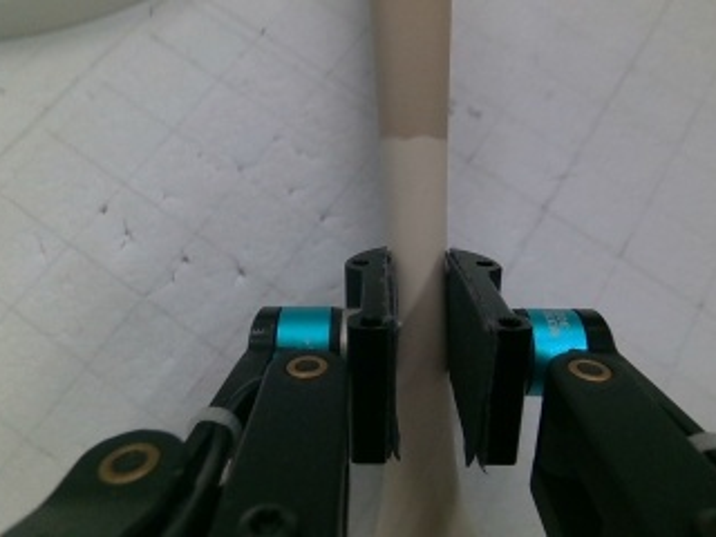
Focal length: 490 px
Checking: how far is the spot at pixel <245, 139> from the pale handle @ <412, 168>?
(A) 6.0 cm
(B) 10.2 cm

(A)

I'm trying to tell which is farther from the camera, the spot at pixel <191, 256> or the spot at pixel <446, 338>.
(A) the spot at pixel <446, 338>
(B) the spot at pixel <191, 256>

(B)

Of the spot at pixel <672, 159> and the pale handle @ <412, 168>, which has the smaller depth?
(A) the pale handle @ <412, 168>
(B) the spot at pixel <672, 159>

(A)

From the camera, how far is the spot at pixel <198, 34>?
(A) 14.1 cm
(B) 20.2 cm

(A)

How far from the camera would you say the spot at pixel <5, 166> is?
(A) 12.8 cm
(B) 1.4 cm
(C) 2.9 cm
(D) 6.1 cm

(A)

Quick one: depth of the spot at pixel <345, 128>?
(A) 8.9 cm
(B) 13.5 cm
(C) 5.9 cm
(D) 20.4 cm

(B)

